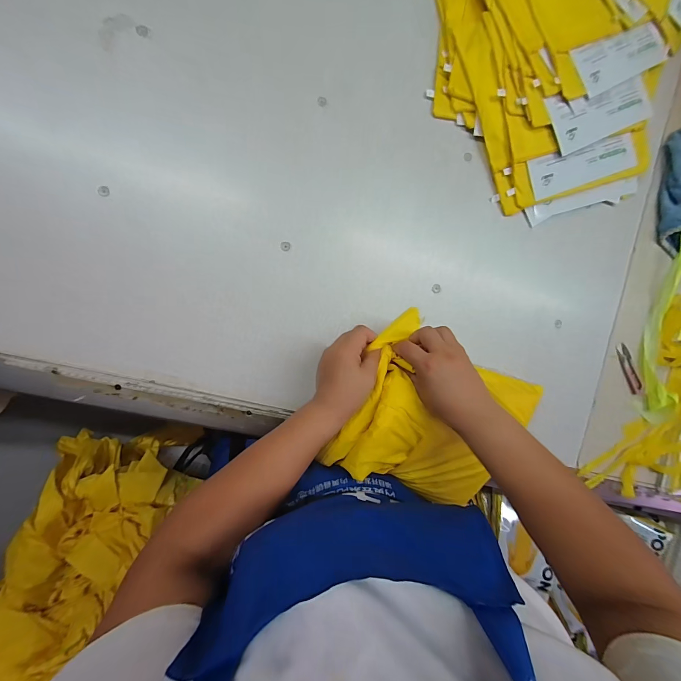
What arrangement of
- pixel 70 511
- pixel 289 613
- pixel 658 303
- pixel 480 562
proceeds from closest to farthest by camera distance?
pixel 289 613 → pixel 480 562 → pixel 658 303 → pixel 70 511

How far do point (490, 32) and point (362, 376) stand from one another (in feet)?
1.83

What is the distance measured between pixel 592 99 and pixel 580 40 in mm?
96

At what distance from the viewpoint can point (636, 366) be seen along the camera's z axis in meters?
0.58

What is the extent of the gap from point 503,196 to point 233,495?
22.59 inches

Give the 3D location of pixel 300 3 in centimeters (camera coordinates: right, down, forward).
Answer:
(-5.8, -49.6, 45.2)

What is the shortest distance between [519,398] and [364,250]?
33.1cm

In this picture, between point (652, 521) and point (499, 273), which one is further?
point (652, 521)

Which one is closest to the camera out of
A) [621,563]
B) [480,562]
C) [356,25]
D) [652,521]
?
[480,562]

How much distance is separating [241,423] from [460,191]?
1.649 feet

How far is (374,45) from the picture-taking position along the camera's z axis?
0.47 metres

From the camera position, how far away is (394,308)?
494mm

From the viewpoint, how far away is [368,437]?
1.191ft

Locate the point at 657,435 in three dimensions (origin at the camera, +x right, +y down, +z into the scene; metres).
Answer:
(0.622, 0.187, 0.603)

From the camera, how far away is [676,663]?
0.21 metres

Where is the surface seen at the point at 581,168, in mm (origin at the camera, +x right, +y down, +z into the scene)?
(402, -288, 513)

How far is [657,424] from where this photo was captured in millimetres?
597

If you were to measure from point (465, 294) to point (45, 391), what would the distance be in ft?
2.10

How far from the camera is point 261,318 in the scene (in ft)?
1.53

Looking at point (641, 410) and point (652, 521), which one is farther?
point (652, 521)

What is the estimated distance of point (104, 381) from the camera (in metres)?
0.42

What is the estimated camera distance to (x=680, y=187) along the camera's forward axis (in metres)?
0.55
